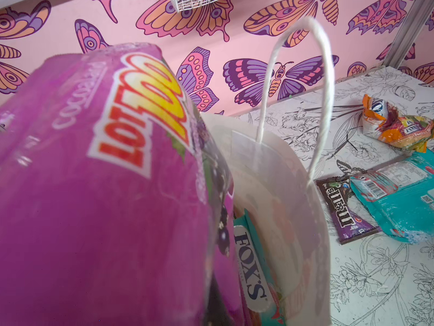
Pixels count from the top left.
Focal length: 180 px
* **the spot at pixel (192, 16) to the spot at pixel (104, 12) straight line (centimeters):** 18.7
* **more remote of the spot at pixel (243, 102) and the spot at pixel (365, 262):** spot at pixel (243, 102)
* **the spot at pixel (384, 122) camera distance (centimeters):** 45.6
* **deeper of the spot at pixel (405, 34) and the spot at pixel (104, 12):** spot at pixel (405, 34)
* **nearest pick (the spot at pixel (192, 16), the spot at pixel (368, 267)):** spot at pixel (368, 267)
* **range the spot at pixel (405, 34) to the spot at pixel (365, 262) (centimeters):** 67.8
